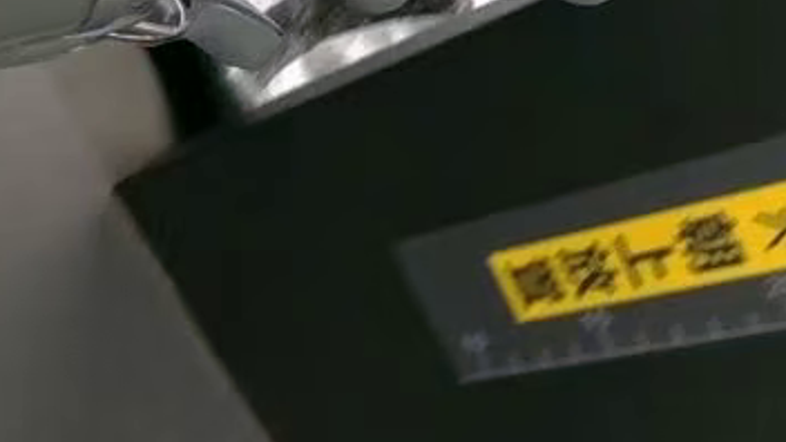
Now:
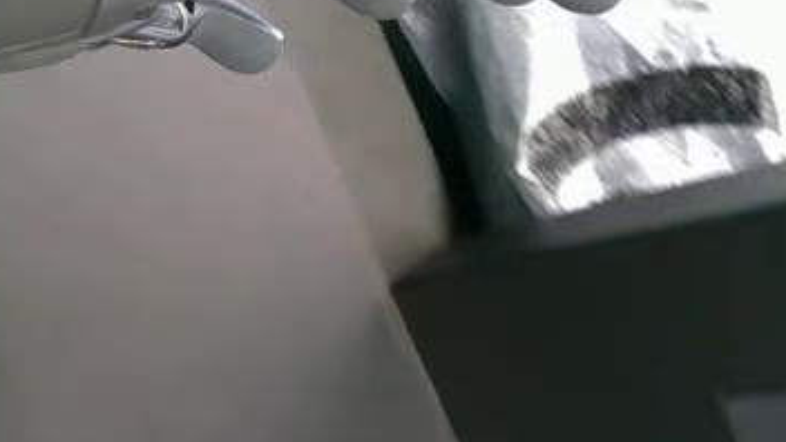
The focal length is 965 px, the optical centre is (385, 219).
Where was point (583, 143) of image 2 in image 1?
[296, 44]
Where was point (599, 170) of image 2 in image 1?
[305, 63]
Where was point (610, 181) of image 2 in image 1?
[313, 69]
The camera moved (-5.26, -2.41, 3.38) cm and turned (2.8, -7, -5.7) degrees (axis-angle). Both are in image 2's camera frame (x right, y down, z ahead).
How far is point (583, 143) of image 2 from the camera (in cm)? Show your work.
Same point in image 1: (296, 44)
Lens distortion: small
Without the rotation = (296, 44) rotated by (-2.8, 7, 5.7) degrees = (430, 91)
Shift in x = 430 - 583 = -153 px
Pixels from centre = 430 - 385 = 45 px
Depth = (focal length · move right - pixels from centre · move ahead) / shift = (965 · (-5.26) - 45 · 3.38) / (-153) = (-5075.9 - 152.1) / (-153) = -5228 / (-153) = 34.2 cm
